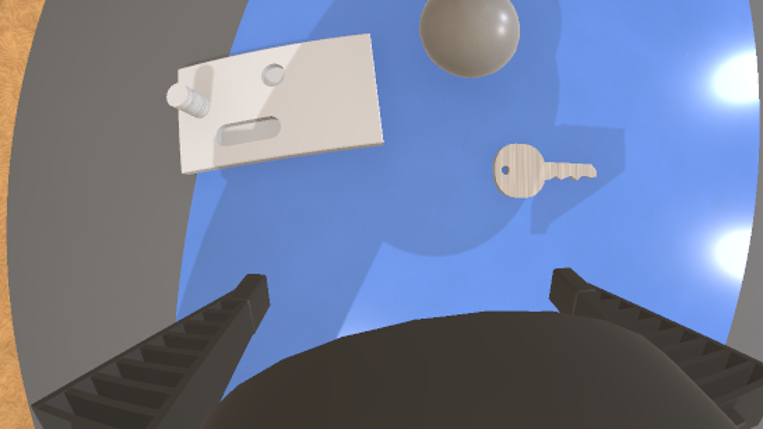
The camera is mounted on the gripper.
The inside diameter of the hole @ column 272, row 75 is 1.1 centimetres.
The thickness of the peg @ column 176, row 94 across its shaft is 1.0 centimetres.
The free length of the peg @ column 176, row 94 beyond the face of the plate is 2.4 centimetres.
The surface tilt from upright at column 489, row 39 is 52 degrees.
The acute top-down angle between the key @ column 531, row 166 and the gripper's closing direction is 1 degree.
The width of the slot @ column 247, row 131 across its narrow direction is 1.0 centimetres.
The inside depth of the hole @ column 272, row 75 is 0.5 centimetres.
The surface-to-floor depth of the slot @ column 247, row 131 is 0.6 centimetres.
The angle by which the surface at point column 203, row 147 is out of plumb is 90 degrees.
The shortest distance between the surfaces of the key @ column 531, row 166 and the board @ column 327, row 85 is 5.1 centimetres.
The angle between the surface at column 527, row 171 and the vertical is 90 degrees.
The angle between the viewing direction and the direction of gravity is 2 degrees.
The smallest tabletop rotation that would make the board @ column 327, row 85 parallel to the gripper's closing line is 6 degrees.
